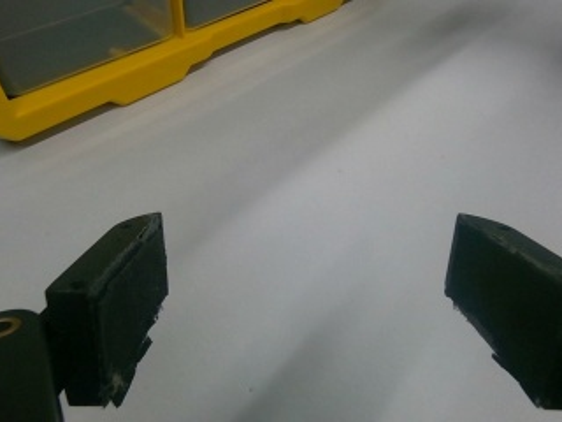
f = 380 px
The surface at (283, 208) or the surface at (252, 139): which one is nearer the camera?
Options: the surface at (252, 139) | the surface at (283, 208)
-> the surface at (283, 208)
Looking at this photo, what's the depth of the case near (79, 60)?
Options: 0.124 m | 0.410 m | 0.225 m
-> 0.225 m
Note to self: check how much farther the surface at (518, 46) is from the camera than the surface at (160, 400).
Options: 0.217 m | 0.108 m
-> 0.217 m
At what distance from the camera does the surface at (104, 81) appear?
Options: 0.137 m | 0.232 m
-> 0.232 m
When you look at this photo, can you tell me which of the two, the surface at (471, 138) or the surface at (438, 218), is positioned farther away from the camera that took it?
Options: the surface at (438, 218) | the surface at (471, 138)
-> the surface at (471, 138)
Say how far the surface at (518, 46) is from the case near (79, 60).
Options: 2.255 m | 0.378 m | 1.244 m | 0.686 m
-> 0.378 m
